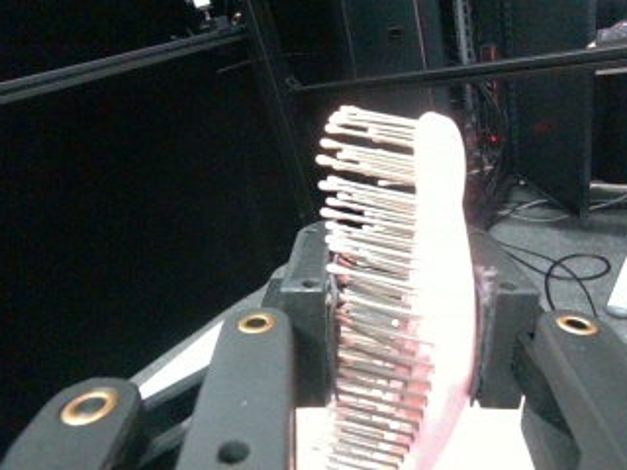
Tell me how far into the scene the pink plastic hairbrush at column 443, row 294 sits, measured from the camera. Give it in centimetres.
8.0 cm
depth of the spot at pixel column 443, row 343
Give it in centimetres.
8.0 cm
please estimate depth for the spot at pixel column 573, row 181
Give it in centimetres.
145.3 cm
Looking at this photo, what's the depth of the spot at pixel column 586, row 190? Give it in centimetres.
141.4 cm
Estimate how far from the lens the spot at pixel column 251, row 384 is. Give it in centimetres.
6.0 cm
